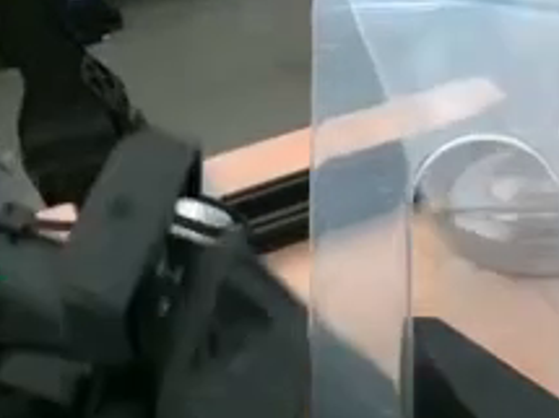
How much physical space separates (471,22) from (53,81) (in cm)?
45.2

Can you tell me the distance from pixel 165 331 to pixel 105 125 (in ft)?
1.129

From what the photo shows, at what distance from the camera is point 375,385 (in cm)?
9.9

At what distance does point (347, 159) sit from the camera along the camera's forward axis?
108 millimetres

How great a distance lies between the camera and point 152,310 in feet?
0.733

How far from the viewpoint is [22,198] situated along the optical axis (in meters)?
0.268

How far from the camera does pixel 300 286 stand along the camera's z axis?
1.913 ft

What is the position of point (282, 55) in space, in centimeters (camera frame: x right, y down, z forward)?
(0.8, -57.4, 316.7)

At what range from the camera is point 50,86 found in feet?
1.756

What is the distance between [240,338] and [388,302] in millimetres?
145

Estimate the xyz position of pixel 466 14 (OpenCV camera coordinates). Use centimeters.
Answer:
(2.6, -2.8, 12.0)

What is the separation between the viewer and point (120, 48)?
11.794 ft

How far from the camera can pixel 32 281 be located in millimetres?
232

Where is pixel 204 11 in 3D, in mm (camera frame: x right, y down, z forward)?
(-342, -889, 3799)

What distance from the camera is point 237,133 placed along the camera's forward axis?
8.770ft
